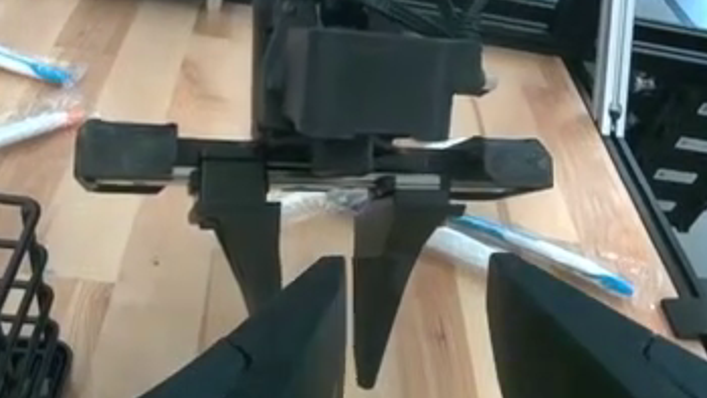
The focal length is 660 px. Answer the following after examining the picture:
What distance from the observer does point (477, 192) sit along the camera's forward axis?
0.881 feet

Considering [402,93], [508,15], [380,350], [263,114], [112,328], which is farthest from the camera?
[508,15]

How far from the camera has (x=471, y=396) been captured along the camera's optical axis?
316mm

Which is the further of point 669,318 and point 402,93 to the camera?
point 669,318

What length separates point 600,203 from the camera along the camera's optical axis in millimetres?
444

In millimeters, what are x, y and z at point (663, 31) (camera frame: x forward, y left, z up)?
(612, -297, 161)

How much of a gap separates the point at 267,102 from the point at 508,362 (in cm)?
15.9

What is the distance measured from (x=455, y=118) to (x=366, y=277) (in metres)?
0.242

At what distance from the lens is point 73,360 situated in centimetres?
29.1

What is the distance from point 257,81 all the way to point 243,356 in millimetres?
191

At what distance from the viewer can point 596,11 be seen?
54.0 centimetres

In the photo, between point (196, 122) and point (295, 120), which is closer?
point (295, 120)

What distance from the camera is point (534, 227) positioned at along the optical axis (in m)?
0.411

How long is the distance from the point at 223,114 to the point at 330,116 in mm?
252

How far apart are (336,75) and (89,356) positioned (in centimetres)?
18.5

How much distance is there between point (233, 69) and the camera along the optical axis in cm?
46.8

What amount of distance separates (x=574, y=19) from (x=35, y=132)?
0.431 m

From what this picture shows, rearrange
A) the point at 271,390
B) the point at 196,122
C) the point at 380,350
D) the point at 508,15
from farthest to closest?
the point at 508,15 → the point at 196,122 → the point at 380,350 → the point at 271,390

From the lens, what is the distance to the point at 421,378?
31.8 cm

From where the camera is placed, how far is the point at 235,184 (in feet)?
0.763

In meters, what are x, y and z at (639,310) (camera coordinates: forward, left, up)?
(0.377, -0.165, -0.064)

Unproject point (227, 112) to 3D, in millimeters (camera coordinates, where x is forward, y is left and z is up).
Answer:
(433, 83, 58)

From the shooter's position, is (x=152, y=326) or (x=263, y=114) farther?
(x=152, y=326)
